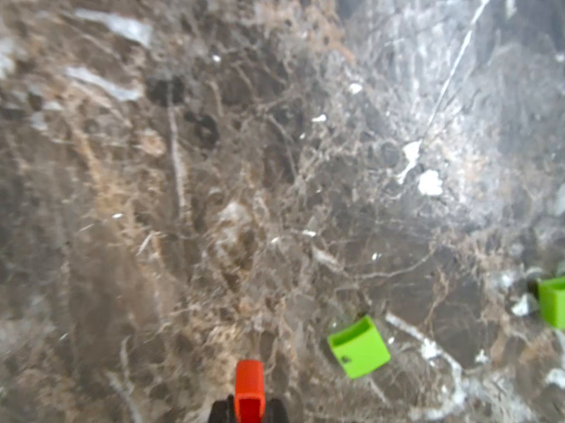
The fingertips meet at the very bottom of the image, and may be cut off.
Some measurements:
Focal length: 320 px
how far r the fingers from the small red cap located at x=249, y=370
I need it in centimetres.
1.4

